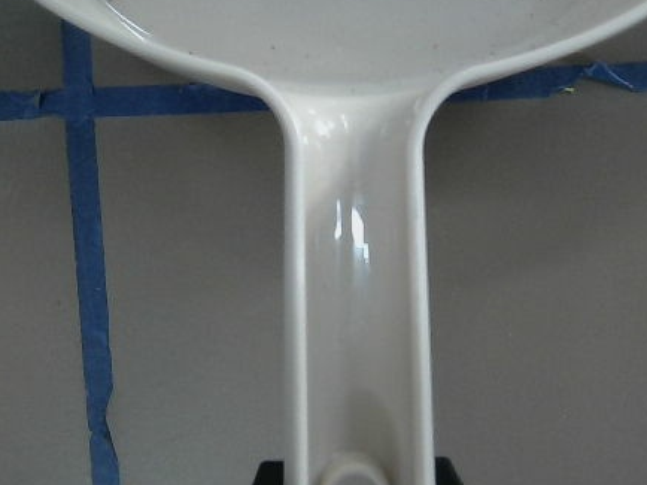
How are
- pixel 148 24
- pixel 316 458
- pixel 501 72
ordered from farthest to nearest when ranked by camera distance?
1. pixel 148 24
2. pixel 501 72
3. pixel 316 458

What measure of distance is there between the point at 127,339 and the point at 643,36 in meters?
0.202

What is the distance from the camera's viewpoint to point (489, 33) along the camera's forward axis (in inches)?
8.36

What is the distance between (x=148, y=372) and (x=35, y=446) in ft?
0.168

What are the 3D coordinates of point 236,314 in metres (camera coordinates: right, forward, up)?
(-0.031, 0.241, -0.025)

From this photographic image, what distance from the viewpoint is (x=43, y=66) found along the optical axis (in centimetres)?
23.3

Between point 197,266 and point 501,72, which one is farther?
point 197,266

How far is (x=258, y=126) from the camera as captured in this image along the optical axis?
0.235m

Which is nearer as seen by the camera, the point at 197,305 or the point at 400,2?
the point at 400,2

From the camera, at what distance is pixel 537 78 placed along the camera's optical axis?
233 millimetres

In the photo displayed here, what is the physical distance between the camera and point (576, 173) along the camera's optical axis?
23.6 centimetres

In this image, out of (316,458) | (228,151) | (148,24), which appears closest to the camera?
(316,458)

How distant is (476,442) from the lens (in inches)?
9.68

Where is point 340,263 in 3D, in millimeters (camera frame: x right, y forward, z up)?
(4, 150, -5)

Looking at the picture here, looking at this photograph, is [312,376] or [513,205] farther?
[513,205]

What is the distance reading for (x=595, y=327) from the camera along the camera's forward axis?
0.241 meters

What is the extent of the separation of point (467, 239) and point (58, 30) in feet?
0.511

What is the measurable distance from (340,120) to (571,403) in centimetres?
14.8

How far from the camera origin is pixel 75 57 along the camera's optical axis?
0.233 metres

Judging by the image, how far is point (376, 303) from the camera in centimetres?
14.9

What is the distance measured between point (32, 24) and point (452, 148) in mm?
148

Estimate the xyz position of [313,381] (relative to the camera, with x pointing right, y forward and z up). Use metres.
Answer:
(-0.002, 0.146, -0.029)

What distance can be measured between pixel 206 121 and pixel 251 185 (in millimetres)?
26
